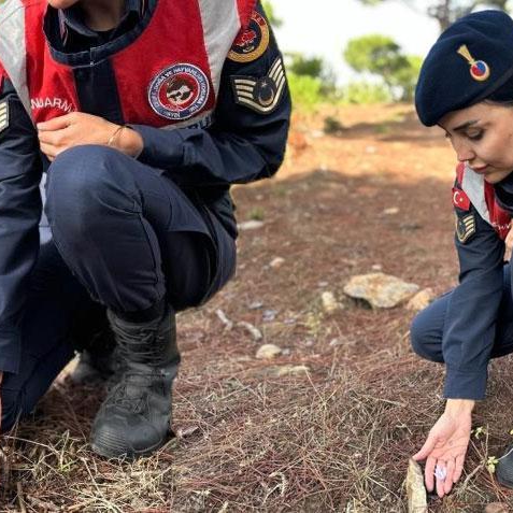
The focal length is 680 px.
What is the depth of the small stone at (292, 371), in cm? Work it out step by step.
Endpoints: (275, 372), (309, 369)
Real size ≈ 10.8 cm
Apparent size = √((309 − 275)² + (372 − 369)²) = 34 px
Distance from the camera = focal length × real size / apparent size = 680 × 10.8 / 34 = 216.0 cm
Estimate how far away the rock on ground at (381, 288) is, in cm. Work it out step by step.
Endpoints: (348, 278), (407, 300)
Real size ≈ 27.1 cm
Apparent size = √((407 − 348)² + (300 − 278)²) = 63 px
Distance from the camera = focal length × real size / apparent size = 680 × 27.1 / 63 = 292.5 cm
